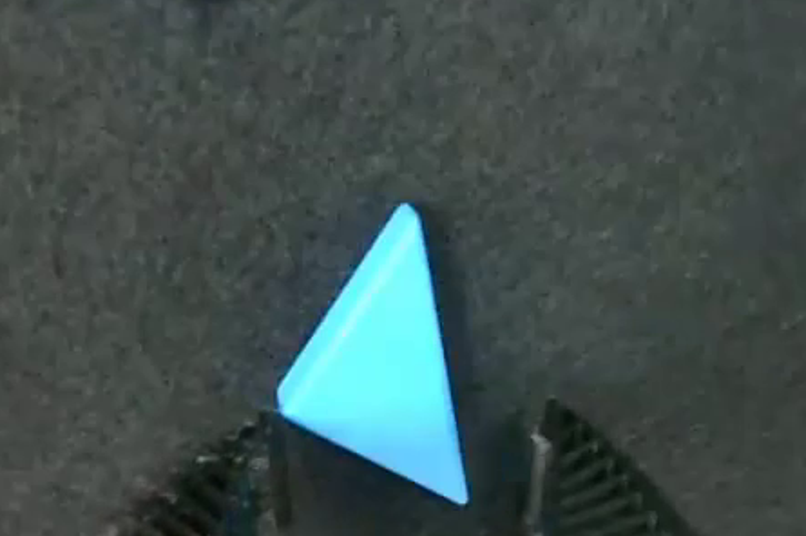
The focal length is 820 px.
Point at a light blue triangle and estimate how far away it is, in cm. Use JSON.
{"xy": [381, 364], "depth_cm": 12.0}
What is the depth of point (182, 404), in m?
0.130
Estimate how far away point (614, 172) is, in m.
0.124
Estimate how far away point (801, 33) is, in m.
0.119
